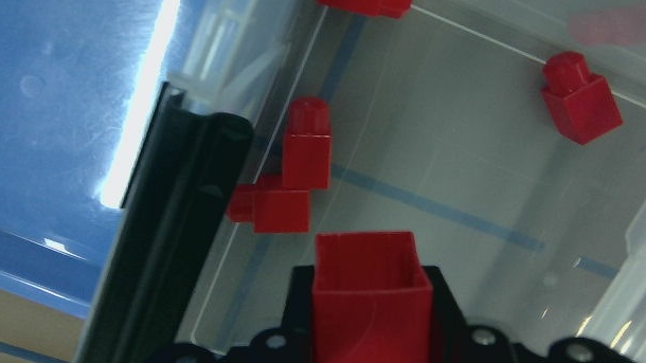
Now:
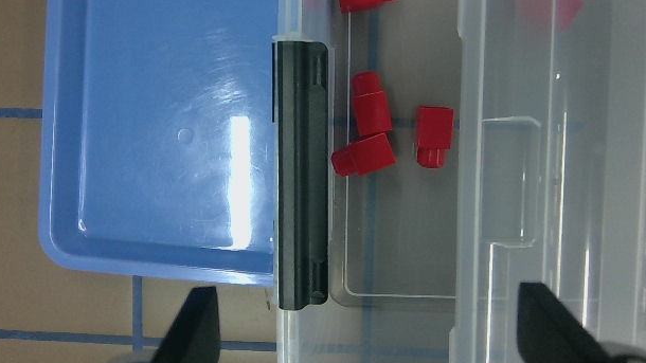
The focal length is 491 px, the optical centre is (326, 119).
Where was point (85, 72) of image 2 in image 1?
out of view
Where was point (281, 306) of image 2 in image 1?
out of view
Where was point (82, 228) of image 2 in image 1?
out of view
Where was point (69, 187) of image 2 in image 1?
out of view
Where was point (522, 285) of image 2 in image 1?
on the gripper
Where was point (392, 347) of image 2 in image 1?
out of view
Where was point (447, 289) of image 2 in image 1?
hidden
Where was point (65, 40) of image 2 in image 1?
out of view
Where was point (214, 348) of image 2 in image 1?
on the gripper
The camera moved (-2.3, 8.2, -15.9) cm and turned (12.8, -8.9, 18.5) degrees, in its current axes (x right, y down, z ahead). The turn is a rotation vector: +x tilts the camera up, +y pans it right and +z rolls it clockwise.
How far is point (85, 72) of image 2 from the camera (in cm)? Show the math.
Same point in image 1: out of view, so can't triangulate
Depth ≈ 49.7 cm
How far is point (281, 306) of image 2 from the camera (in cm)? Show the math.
Same point in image 1: out of view, so can't triangulate
Depth ≈ 32.1 cm
